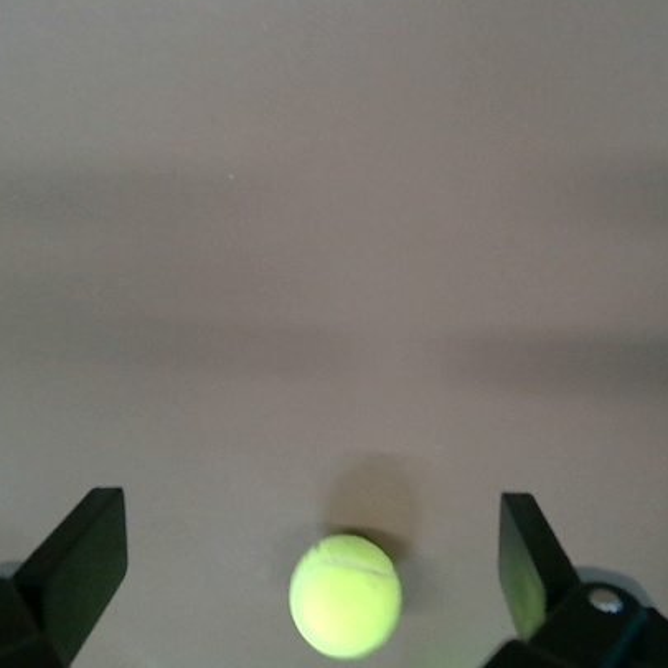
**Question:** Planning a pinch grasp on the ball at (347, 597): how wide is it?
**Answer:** about 7.0 cm

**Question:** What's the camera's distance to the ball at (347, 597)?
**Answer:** about 36.8 cm

